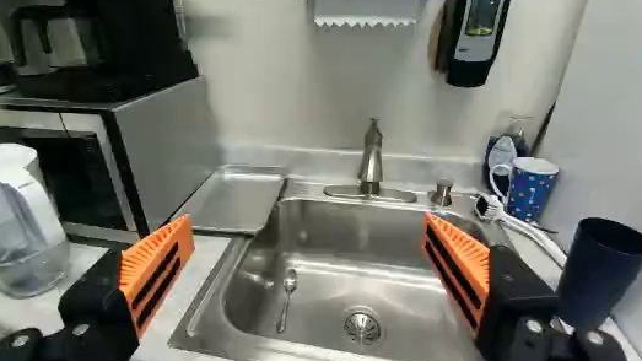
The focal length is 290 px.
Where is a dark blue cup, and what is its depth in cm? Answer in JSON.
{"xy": [603, 271], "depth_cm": 41.3}
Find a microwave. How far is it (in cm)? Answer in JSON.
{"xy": [86, 156], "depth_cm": 55.1}
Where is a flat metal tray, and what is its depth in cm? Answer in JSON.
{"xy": [235, 201], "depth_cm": 79.2}
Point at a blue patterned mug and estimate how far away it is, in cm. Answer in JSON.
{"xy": [529, 190], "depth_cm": 67.0}
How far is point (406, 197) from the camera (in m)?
0.815
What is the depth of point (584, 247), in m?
0.428
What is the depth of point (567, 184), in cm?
62.8
